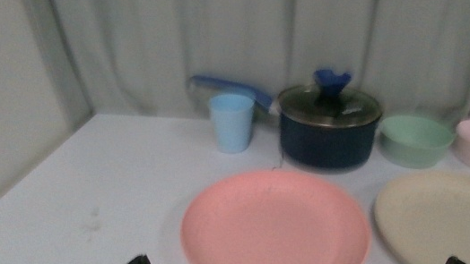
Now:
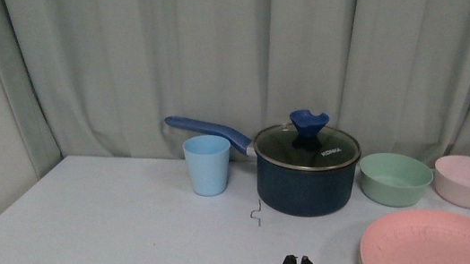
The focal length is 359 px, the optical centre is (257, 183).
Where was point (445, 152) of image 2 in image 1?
[469, 114]
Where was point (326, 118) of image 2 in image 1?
[349, 78]
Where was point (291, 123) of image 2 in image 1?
[313, 83]
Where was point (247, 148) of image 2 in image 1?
[269, 107]
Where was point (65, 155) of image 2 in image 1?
[94, 112]
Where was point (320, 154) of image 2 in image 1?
[341, 113]
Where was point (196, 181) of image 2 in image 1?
[220, 137]
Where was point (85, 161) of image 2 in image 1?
[114, 118]
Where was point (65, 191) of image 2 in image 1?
[97, 145]
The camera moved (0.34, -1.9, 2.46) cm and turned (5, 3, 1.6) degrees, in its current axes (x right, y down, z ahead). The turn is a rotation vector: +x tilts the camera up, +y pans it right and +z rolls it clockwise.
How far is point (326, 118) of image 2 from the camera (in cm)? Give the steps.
Match in image 1: (349, 78)
Lens distortion: small
Corrected for the turn = (349, 78) rotated by (-5, -3, -1.6) degrees = (325, 110)
Parallax in y = 110 − 118 = -8 px, too small to triangulate
Depth by eye ≈ 55.3 cm
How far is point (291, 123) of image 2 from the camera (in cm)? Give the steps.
Match in image 1: (313, 83)
Lens distortion: small
Corrected for the turn = (313, 83) rotated by (-5, -3, -1.6) degrees = (291, 115)
Parallax in y = 115 − 123 = -8 px, too small to triangulate
Depth by eye ≈ 63.8 cm
